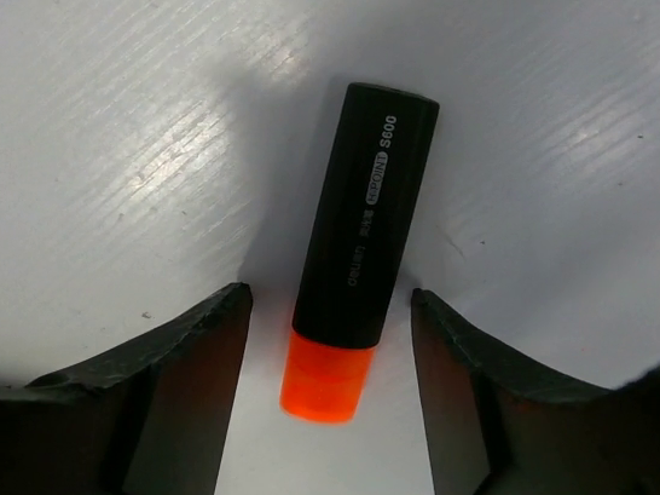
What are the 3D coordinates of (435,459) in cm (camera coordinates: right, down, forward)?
(2.5, 4.9, 10.9)

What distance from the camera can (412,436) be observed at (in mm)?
178

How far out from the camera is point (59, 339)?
163mm

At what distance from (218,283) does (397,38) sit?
0.09 meters

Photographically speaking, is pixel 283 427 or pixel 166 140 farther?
pixel 283 427

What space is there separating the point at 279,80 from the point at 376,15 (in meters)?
0.03

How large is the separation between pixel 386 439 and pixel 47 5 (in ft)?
0.56

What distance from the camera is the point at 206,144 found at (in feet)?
0.43

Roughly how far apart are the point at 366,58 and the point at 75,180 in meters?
0.09

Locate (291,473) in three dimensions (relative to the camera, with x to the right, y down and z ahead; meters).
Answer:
(-0.015, 0.090, 0.189)

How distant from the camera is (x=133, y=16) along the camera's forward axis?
11.8 cm

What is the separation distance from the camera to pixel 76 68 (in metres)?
0.12

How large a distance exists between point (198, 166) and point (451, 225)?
0.246 feet

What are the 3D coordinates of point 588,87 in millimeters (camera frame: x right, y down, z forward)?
(68, -42, 121)

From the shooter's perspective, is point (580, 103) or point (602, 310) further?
point (602, 310)

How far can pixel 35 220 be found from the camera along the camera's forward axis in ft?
0.47

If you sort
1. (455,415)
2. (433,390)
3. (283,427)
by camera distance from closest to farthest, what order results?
(455,415)
(433,390)
(283,427)

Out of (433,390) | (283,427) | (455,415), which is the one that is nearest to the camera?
(455,415)

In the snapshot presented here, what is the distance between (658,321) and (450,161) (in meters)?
0.09

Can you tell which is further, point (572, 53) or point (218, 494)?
point (218, 494)

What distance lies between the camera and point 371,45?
0.391 feet

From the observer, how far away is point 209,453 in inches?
4.40

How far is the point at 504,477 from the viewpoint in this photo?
2.53 inches
